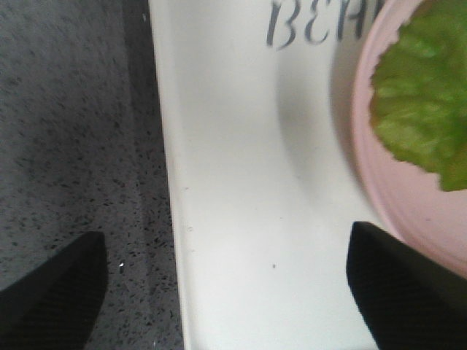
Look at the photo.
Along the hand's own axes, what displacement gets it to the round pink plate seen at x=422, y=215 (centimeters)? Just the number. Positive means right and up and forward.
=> [+10.7, -2.8, +6.7]
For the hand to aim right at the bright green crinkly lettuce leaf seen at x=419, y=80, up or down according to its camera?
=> up
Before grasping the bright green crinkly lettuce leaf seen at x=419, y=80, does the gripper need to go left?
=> no
